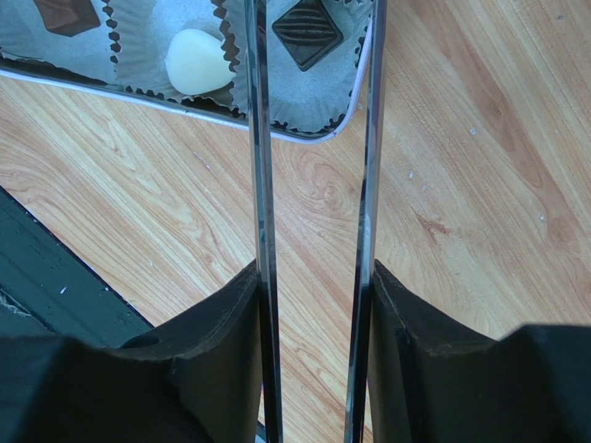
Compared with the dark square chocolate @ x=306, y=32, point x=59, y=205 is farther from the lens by 7.8cm.
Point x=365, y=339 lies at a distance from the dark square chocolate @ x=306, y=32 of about 14.2cm.
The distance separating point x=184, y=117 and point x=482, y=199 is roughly 17.8cm.
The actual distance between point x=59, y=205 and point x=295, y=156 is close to 15.9cm.
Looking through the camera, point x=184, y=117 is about 22.9cm away.
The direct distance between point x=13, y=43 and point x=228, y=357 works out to 20.1cm.
